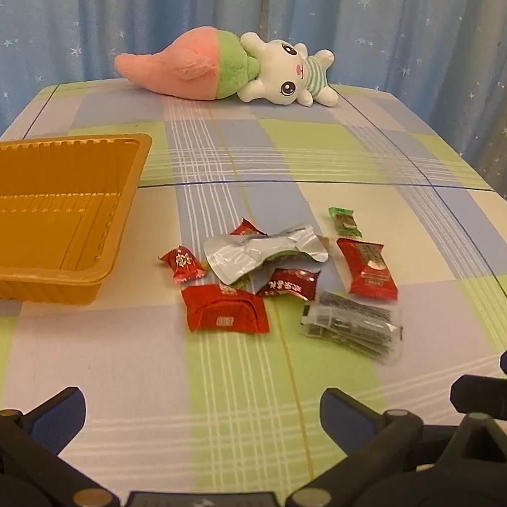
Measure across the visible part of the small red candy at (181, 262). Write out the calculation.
True span ≈ 3.1 cm
Edge pixels: (173, 249), (192, 279)
Span in the image = √((192 − 173)² + (279 − 249)²) = 36 px
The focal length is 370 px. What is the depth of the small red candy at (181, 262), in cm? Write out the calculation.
Depth = focal length × true span ÷ span in the image = 370 × 3.1 ÷ 36 = 31.9 cm
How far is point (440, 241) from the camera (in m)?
0.38
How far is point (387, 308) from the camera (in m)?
0.31
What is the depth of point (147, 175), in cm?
42.8
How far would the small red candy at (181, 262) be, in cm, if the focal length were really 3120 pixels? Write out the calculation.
Depth = focal length × true span ÷ span in the image = 3120 × 3.1 ÷ 36 = 268.7 cm
